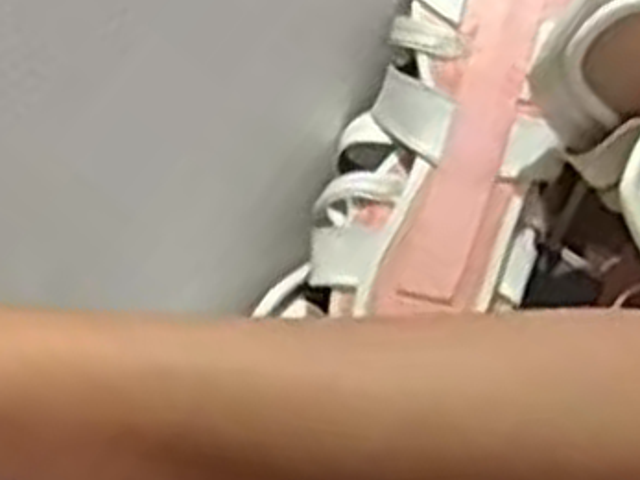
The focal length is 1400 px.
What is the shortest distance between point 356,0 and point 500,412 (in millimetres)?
390

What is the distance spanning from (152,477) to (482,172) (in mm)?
370

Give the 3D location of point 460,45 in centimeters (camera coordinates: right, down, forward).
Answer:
(6.4, -9.0, 64.3)

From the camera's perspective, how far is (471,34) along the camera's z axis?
644 mm

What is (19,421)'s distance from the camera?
0.276 meters

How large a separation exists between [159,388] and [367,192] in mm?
373

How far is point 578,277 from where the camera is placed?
69.4cm

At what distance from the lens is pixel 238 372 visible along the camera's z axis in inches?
11.32

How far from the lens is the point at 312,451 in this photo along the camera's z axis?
28.7cm

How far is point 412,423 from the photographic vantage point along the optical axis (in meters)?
0.289

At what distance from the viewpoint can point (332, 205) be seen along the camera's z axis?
66.5 cm

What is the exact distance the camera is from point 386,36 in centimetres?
66.8

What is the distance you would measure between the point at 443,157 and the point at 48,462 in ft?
1.235

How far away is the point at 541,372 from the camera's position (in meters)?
0.293

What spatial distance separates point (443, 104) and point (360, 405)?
1.187 ft

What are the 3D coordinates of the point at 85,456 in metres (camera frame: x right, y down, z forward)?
(-0.044, 0.041, 0.281)

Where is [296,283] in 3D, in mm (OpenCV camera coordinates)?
(-10, 20, 668)
